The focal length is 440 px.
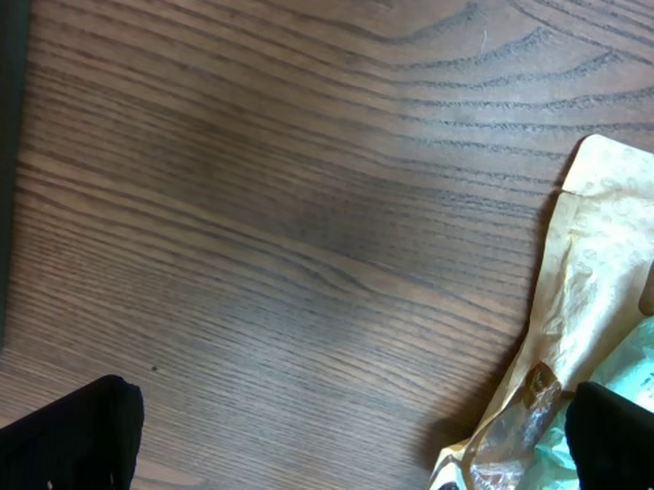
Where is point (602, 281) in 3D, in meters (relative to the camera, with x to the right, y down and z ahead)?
(0.118, 0.016, 0.183)

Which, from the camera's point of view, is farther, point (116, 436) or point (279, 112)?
point (279, 112)

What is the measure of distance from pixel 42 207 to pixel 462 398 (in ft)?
0.770

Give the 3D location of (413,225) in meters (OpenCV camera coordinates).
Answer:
(0.041, -0.009, 0.207)

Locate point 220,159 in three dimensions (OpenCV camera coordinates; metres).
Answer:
(-0.049, -0.039, 0.207)

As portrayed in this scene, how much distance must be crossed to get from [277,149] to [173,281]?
87mm

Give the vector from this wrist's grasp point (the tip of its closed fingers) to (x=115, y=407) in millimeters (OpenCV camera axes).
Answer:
(-46, -1, -4)

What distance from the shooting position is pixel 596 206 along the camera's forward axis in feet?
0.618

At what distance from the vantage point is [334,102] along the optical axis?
0.195m

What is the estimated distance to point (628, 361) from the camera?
163 mm

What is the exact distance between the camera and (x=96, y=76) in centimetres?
20.2

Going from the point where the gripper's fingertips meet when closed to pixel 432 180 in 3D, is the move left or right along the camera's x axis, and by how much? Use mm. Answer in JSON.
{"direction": "right", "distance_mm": 45}

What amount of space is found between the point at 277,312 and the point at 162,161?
91 mm

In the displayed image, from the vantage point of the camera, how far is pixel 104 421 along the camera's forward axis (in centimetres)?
8.8

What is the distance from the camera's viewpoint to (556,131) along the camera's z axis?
7.42 inches

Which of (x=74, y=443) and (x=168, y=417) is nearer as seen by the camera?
(x=74, y=443)

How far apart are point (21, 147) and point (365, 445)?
233mm

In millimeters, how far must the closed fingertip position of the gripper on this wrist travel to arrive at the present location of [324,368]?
143

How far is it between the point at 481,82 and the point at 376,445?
7.71 inches

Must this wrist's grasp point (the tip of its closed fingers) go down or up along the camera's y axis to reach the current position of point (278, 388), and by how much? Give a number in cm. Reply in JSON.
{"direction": "down", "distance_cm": 4.4}

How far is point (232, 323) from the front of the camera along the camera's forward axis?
232 millimetres

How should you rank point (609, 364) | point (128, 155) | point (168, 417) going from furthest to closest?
point (168, 417), point (128, 155), point (609, 364)

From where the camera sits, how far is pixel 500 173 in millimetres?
196

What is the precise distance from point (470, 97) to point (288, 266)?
114 mm

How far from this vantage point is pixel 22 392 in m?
0.258

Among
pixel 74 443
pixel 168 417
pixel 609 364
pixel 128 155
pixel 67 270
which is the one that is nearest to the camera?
pixel 74 443

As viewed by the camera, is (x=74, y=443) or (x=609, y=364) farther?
(x=609, y=364)
